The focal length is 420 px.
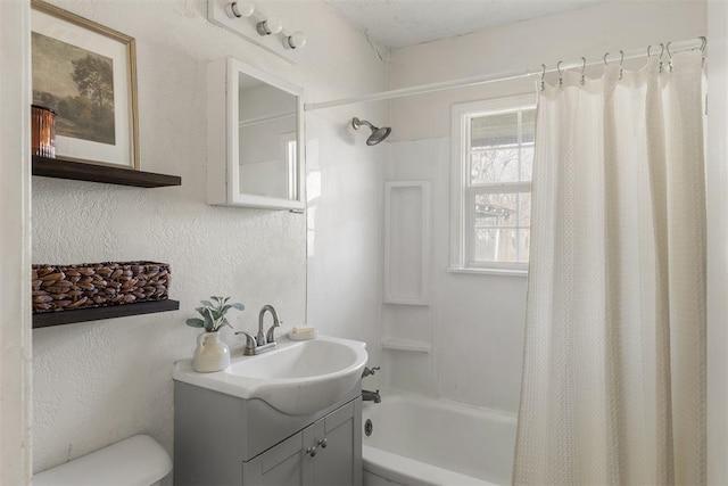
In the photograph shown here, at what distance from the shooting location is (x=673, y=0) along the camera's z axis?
2117 millimetres

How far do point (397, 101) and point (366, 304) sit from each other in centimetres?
137

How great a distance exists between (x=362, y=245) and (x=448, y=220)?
573mm

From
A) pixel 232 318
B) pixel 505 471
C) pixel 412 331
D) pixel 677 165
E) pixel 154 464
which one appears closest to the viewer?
pixel 154 464

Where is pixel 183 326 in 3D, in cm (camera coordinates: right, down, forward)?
(-64, 29, 148)

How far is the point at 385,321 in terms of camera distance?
9.30 ft

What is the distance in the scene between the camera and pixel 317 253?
221 cm

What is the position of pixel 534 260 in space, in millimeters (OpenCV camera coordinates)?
(645, 65, 1594)

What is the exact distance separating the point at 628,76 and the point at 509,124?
3.46ft

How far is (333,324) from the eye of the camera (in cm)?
234

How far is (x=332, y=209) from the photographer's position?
2.34 m

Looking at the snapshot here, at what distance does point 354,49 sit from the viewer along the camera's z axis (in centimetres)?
251

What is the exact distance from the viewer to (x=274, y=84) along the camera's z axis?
171 cm

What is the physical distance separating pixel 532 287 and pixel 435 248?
1.15m

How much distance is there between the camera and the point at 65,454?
1.17 m

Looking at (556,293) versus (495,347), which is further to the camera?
(495,347)

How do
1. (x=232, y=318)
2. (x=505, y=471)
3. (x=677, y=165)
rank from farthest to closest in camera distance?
(x=505, y=471)
(x=232, y=318)
(x=677, y=165)

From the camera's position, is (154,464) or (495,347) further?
(495,347)

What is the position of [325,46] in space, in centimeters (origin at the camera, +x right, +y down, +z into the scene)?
(-21, -106, 227)

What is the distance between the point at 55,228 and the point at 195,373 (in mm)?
592

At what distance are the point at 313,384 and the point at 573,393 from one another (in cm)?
94

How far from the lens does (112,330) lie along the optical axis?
127 centimetres
